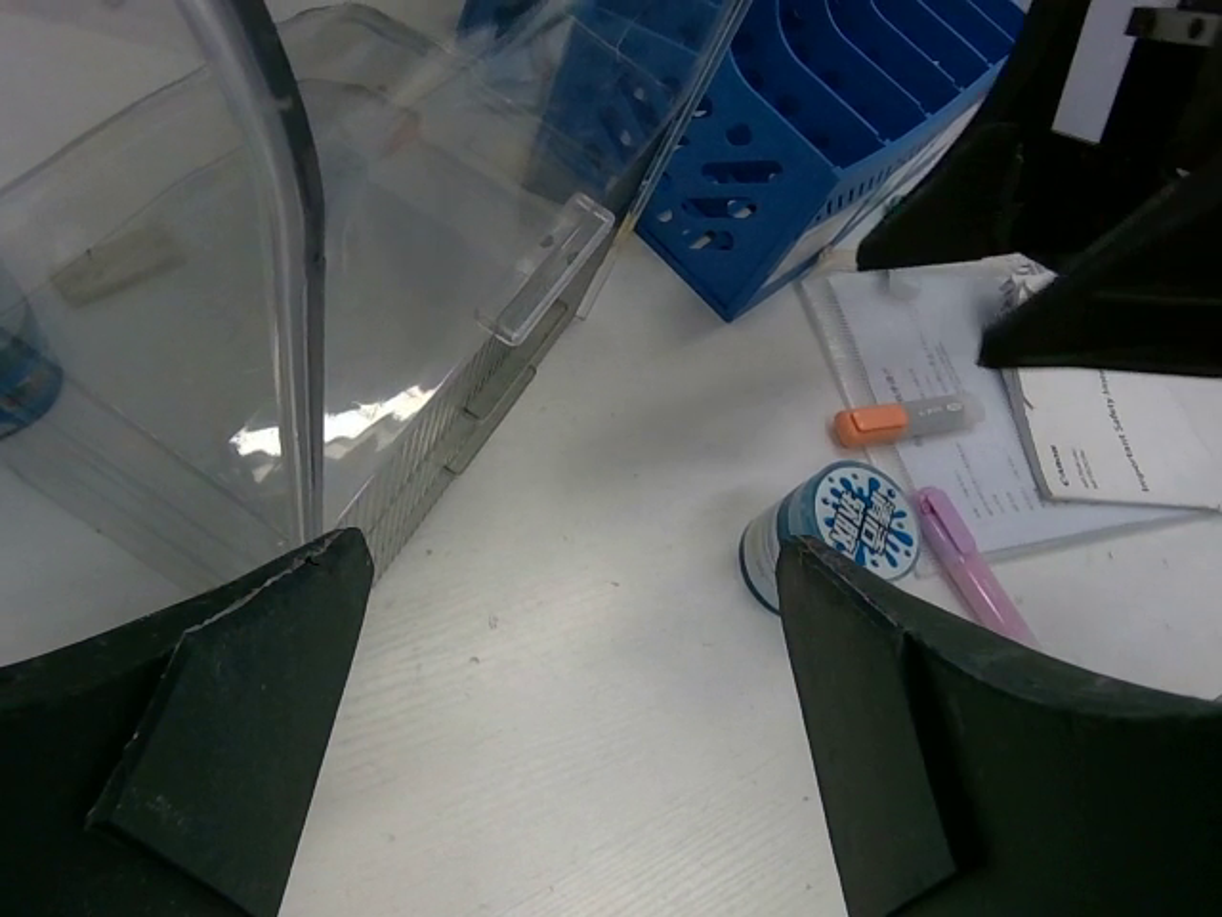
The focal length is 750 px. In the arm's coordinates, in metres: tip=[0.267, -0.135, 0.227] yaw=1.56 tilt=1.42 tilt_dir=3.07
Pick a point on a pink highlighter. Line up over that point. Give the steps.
Pink highlighter: pixel (944, 530)
Where the gripper would land: (425, 734)
Error right in the picture ~ 0.288 m
Error up in the picture ~ 0.129 m
Picture right, in the arm's axes = (cos(yaw), sin(yaw)) = (cos(1.56), sin(1.56)) = (0.011, 1.000)
Picture up, in the arm's axes = (-sin(yaw), cos(yaw)) = (-1.000, 0.011)
Move = error right * picture right + error up * picture up = 0.288 * (0.011, 1.000) + 0.129 * (-1.000, 0.011) = (-0.126, 0.289) m
Target = tip + move = (0.267, -0.135) + (-0.126, 0.289) = (0.141, 0.154) m
Length of the move = sqrt((-0.126)**2 + 0.289**2) = 0.315 m
Lined up to begin with (within 0.02 m)? 0.315 >= 0.02, so no
